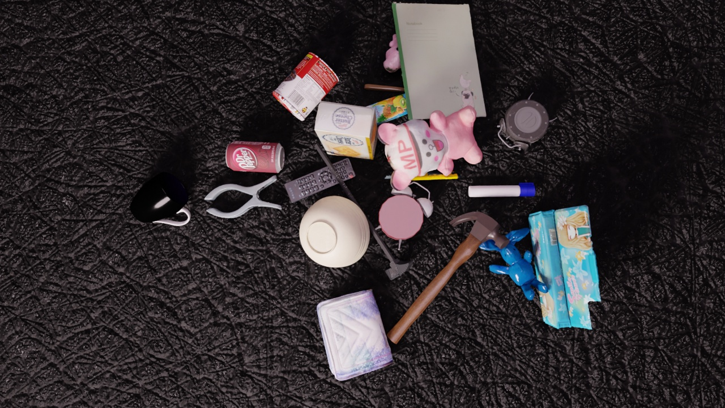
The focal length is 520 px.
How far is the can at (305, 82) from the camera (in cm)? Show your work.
Edge pixels: (326, 63), (286, 108)
True size parallel to the image plane: about 12.7 cm
Size in the image = sqrt((326 - 286)^2 + (108 - 63)^2) = 60 px
Depth = focal length * true size / size in the image = 520 * 12.7 / 60 = 110.1 cm
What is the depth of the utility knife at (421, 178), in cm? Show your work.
Edge pixels: (384, 178), (458, 176)
True size parallel to the image plane: about 15.5 cm
Size in the image = sqrt((458 - 384)^2 + (178 - 176)^2) = 74 px
Depth = focal length * true size / size in the image = 520 * 15.5 / 74 = 108.9 cm
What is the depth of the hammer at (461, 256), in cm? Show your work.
Edge pixels: (387, 336), (501, 233)
True size parallel to the image plane: about 31.3 cm
Size in the image = sqrt((501 - 387)^2 + (336 - 233)^2) = 154 px
Depth = focal length * true size / size in the image = 520 * 31.3 / 154 = 105.7 cm
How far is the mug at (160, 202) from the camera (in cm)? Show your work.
Edge pixels: (132, 198), (188, 198)
True size parallel to the image plane: about 12.1 cm
Size in the image = 188 - 132 = 56 px
Depth = focal length * true size / size in the image = 520 * 12.1 / 56 = 112.4 cm
